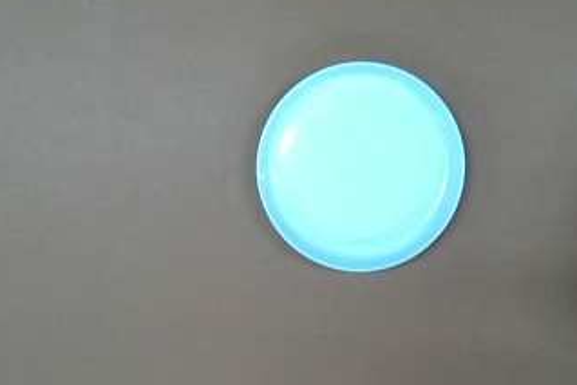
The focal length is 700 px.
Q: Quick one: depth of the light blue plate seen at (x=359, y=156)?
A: That's 25.0 inches.
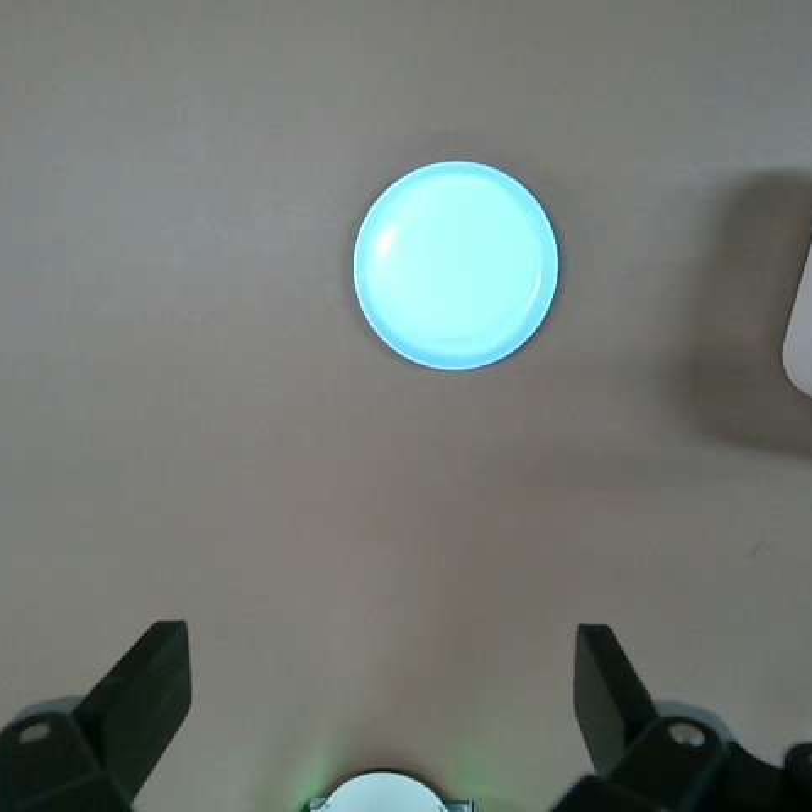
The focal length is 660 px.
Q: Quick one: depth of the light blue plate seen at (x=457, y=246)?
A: That's 23.7 inches.
